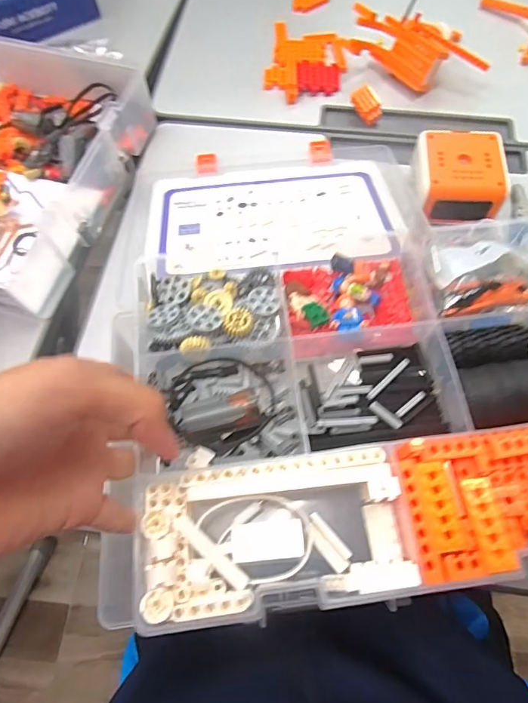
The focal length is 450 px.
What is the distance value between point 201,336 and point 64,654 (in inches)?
34.01

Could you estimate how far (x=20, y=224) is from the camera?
50.5 cm

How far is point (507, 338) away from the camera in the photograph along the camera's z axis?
0.299m

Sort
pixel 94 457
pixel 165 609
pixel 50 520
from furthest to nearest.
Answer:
pixel 165 609
pixel 94 457
pixel 50 520

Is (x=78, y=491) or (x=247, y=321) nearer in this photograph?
(x=78, y=491)

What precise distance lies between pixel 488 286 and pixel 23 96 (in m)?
0.609

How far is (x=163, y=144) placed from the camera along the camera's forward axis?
56.1 cm

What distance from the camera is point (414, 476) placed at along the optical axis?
26.1 cm

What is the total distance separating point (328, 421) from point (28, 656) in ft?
2.926

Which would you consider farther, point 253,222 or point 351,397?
point 253,222

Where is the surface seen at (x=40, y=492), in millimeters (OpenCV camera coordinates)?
(-87, 55, 179)

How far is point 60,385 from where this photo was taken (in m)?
0.158

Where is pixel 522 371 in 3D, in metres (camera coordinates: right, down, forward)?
(0.158, 0.012, 0.273)

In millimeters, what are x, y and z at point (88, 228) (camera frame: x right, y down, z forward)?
(-181, -126, 469)

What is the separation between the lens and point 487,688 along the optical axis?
31.7 centimetres

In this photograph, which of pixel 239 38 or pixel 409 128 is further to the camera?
pixel 239 38

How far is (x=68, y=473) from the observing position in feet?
0.634

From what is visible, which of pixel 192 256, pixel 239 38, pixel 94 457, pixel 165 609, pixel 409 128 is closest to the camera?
pixel 94 457

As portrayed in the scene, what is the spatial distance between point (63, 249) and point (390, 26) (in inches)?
19.47

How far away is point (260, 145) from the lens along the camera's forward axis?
1.839ft

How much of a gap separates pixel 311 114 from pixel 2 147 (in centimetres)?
38.0

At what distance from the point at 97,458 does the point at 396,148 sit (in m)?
0.497

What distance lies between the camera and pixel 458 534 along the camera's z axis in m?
0.247
